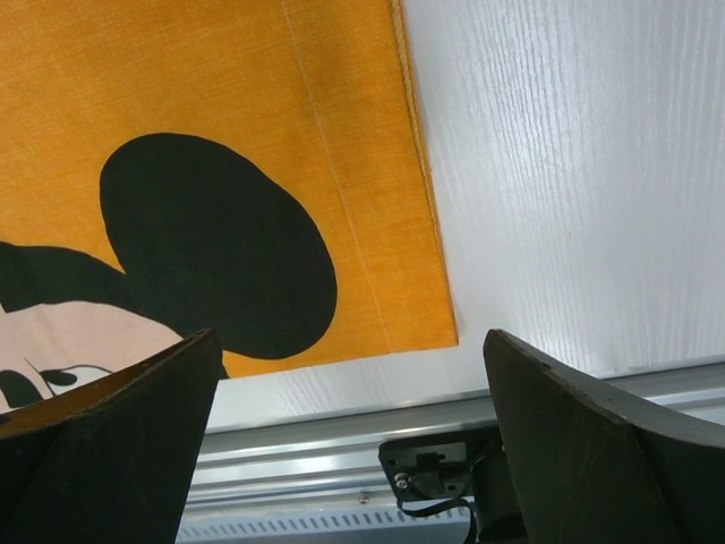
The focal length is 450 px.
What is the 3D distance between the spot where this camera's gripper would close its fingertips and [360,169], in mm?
119

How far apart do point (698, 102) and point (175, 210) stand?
27.9 cm

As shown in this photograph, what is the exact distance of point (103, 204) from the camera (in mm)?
264

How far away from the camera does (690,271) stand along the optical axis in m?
0.256

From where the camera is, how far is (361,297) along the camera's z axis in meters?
0.282

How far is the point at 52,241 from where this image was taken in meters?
0.281

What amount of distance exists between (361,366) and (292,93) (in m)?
0.187

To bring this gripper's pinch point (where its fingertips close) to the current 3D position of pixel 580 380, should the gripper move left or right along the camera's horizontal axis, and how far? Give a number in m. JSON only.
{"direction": "right", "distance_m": 0.053}

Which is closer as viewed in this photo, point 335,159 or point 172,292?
point 335,159

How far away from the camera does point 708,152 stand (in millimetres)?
221

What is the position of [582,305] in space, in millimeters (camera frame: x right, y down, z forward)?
(137, 18, 274)

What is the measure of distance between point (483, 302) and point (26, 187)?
28.5 centimetres

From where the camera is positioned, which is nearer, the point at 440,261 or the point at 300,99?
the point at 300,99

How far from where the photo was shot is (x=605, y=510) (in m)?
0.078

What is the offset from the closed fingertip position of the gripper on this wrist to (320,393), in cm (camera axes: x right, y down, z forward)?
(-2.8, 6.9, 18.7)

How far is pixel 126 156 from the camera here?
24.6cm

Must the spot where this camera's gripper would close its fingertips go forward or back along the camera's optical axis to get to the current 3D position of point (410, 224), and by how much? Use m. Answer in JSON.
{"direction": "forward", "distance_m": 0.104}

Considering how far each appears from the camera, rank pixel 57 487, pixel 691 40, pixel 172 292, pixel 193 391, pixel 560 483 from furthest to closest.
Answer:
1. pixel 172 292
2. pixel 691 40
3. pixel 193 391
4. pixel 560 483
5. pixel 57 487

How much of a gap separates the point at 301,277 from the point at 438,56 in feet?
0.478

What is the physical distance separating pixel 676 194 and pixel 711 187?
0.054 feet

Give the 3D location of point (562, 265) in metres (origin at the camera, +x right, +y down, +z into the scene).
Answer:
(0.118, -0.006, 0.261)

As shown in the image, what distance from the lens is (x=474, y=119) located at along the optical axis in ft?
0.730

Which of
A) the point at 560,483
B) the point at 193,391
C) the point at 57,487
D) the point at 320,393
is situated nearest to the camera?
the point at 57,487

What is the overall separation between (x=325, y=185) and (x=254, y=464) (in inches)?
10.64

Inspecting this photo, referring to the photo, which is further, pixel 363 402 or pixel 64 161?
pixel 363 402

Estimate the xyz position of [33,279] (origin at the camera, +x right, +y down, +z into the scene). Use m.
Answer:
(-0.224, 0.002, 0.298)

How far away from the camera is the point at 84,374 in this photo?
0.344 metres
